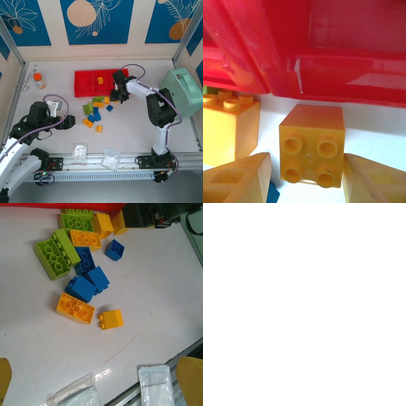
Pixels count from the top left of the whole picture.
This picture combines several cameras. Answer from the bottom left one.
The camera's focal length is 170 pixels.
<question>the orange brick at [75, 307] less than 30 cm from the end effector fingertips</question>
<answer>yes</answer>
